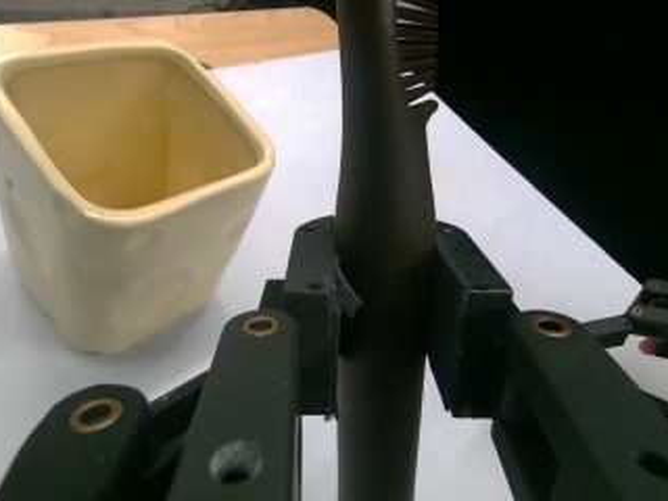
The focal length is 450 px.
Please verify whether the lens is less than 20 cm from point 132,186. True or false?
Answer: False.
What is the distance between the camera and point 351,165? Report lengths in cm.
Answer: 8.7 cm.
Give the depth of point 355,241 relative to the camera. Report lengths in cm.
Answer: 8.9 cm.
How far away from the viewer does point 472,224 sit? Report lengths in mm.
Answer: 407 mm.
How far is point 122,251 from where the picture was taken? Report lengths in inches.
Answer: 5.7 in.
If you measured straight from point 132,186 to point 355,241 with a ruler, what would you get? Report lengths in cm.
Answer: 18.9 cm.
